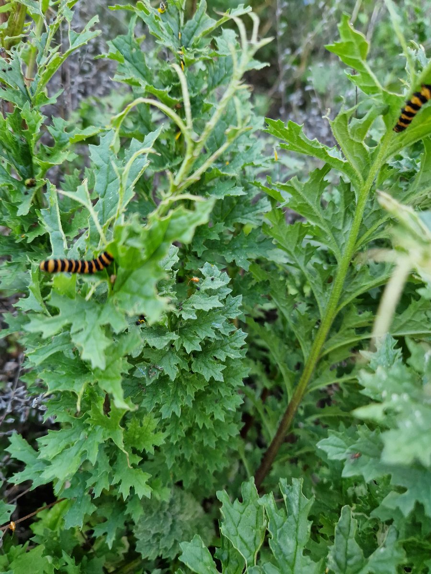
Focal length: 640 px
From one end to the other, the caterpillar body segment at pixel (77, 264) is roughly 2.2 cm.
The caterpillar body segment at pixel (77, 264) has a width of 0.4 cm.
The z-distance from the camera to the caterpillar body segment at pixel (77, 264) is 18.8 cm.
